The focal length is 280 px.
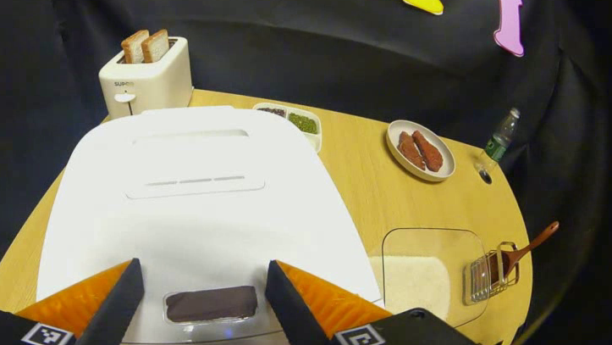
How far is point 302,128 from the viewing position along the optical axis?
54.8 cm

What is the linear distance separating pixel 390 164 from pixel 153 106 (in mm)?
463

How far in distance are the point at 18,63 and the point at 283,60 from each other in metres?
0.67

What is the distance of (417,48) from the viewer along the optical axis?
630 millimetres

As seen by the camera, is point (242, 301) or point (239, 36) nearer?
point (242, 301)

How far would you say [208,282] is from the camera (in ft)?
0.47

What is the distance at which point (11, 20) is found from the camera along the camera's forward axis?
217 millimetres

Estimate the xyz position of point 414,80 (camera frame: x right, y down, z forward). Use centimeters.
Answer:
(33.5, -28.1, 70.2)

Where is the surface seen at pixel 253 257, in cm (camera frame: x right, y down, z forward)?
(-3.0, 6.2, 16.3)

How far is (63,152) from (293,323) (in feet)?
2.72

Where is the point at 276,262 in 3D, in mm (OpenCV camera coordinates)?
(-14, 59, 151)

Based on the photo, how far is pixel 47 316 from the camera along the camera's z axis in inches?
2.15

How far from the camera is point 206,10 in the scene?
48.5 cm

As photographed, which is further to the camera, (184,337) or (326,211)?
(326,211)

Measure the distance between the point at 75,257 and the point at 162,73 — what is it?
0.32 meters

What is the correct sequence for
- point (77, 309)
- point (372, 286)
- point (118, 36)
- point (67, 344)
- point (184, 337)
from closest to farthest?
point (67, 344) → point (77, 309) → point (184, 337) → point (372, 286) → point (118, 36)

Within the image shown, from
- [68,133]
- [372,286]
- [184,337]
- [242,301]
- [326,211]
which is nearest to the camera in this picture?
[184,337]

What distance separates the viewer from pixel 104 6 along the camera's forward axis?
0.40 meters

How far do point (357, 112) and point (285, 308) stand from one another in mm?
705

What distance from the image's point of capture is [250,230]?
17.6 centimetres

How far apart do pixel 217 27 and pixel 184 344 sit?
0.66 m

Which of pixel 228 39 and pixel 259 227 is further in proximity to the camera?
pixel 228 39

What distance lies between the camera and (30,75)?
347 millimetres
